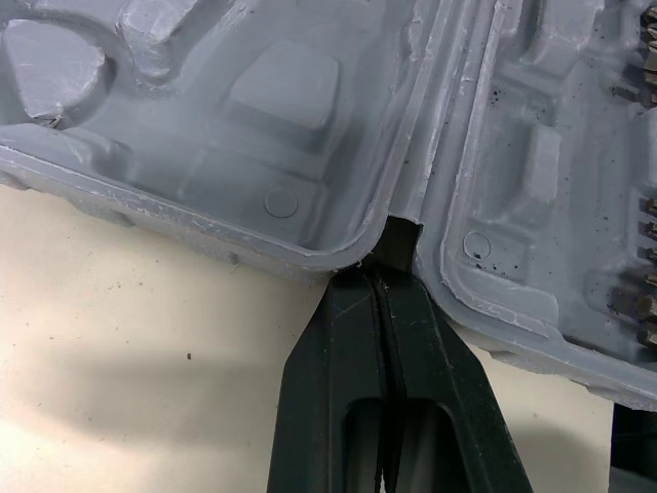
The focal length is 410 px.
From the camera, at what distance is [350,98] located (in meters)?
0.108

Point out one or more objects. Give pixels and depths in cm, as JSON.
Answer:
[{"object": "hinge notch", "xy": [402, 231], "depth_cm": 8.6}]

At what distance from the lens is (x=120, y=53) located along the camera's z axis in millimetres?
100

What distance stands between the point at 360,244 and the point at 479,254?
3.5 cm

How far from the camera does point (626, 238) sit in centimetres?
11.3

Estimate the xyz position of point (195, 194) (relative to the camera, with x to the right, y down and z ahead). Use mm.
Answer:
(-31, -12, 95)

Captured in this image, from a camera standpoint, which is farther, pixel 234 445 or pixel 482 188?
pixel 482 188

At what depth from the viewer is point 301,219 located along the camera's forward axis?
9.6 centimetres

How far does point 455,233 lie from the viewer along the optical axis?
85mm

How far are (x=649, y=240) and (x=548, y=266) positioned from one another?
34 mm

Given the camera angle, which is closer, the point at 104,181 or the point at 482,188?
the point at 104,181

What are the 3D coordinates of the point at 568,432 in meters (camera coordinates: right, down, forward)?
(0.058, 0.045, 0.096)

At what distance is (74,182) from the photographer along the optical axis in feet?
0.250

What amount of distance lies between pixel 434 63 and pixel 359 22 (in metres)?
0.029

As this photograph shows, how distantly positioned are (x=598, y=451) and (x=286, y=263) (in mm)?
90

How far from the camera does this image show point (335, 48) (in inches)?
4.46

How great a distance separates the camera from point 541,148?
4.52 inches
